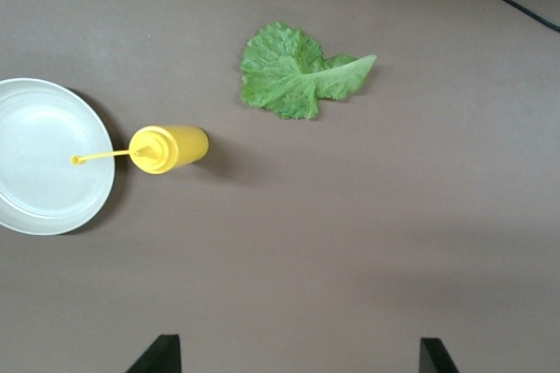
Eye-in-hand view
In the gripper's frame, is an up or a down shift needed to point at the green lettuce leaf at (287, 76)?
up
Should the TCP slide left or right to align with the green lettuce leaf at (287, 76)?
left
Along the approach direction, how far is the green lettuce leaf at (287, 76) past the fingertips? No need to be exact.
15in
